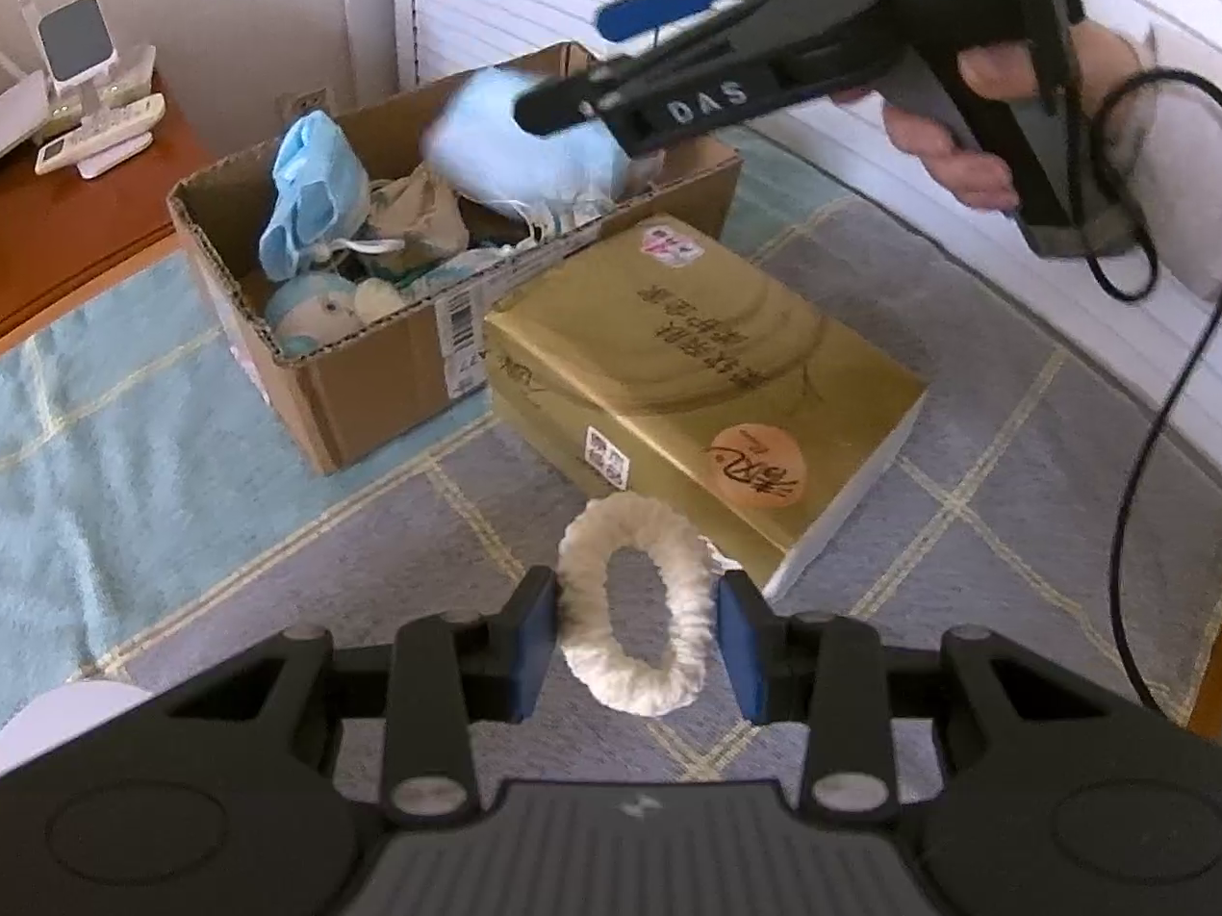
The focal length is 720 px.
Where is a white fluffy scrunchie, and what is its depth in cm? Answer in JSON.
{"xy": [618, 521], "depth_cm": 15.7}
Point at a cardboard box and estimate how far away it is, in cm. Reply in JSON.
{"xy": [350, 395], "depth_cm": 23.4}
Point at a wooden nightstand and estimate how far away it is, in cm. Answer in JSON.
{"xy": [46, 235], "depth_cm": 41.4}
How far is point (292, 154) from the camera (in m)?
0.27
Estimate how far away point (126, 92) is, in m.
0.52
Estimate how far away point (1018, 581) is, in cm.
26.2
